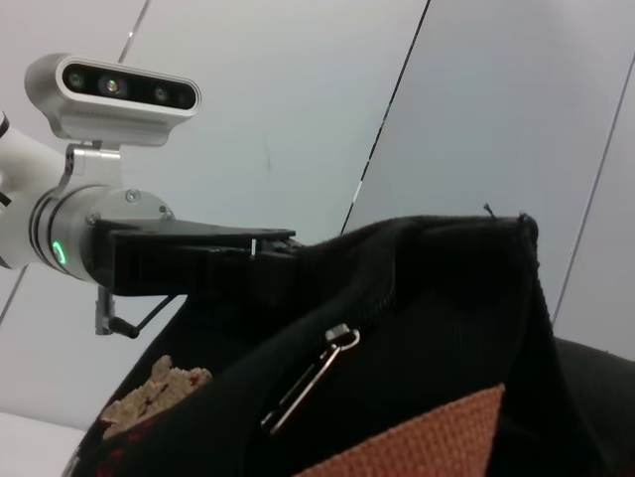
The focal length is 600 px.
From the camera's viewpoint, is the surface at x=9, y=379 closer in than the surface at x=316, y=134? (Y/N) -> Y
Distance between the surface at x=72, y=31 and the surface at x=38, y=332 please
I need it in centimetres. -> 37.6 cm
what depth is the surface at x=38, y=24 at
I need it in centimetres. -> 72.7 cm
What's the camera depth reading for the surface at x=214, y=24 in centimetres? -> 84.8 cm
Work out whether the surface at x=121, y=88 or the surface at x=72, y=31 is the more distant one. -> the surface at x=72, y=31
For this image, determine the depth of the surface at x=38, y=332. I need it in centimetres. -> 76.0 cm
